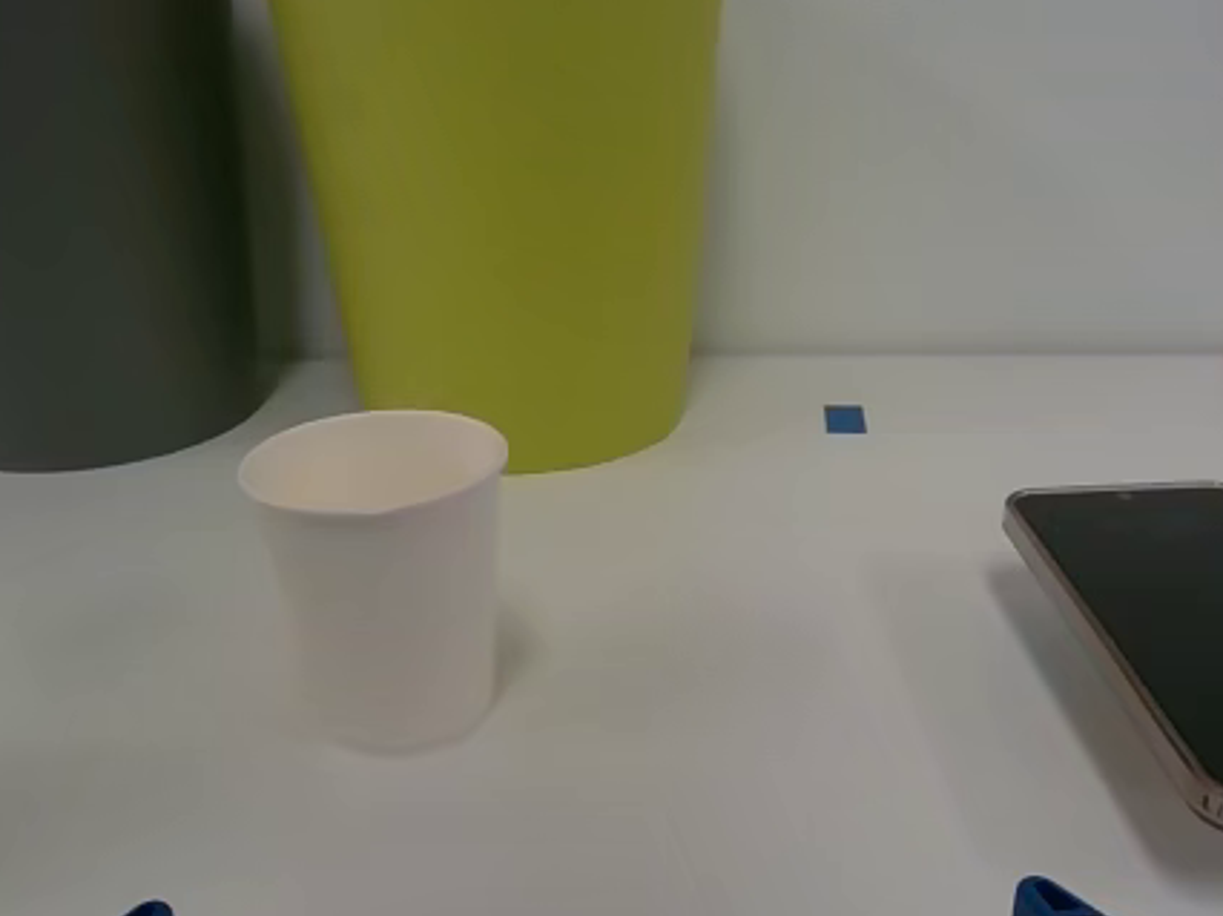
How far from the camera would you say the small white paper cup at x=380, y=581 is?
28.7 cm
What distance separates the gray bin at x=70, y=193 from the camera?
46.4 cm
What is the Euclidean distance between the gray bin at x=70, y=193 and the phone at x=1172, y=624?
44.3 cm
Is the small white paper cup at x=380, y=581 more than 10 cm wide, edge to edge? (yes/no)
No
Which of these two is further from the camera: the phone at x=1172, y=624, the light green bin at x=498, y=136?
The light green bin
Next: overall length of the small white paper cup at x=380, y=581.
9.9 cm
